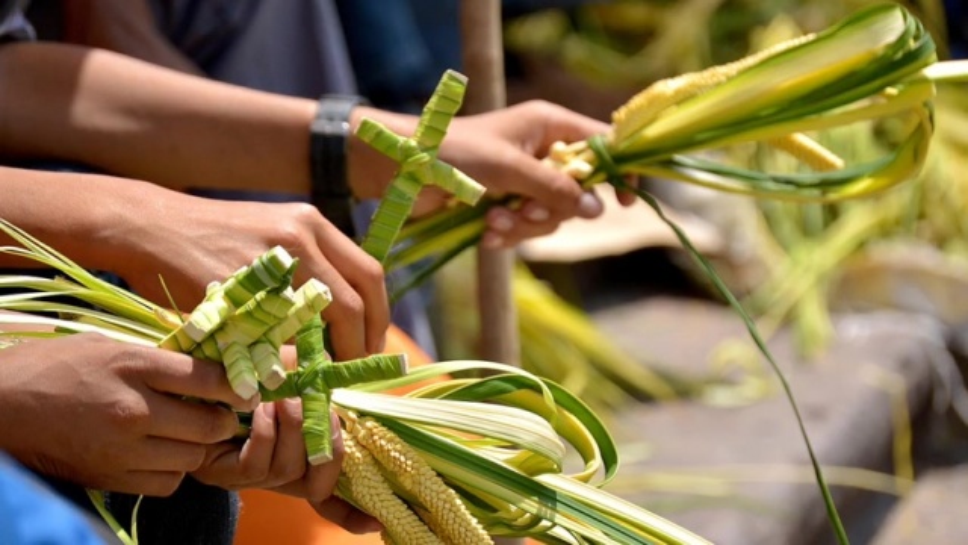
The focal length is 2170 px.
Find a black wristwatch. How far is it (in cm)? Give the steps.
Position in the image: (333, 159)
Endpoints: (331, 94), (339, 229)
Apparent size = √((339 - 331)² + (229 - 94)²) = 135 px
True size ≈ 6.0 cm
Depth = focal length × true size / apparent size = 2170 × 6.0 / 135 = 96.4 cm
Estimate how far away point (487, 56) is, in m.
1.016
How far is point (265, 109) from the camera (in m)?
0.954
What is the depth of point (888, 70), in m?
0.874
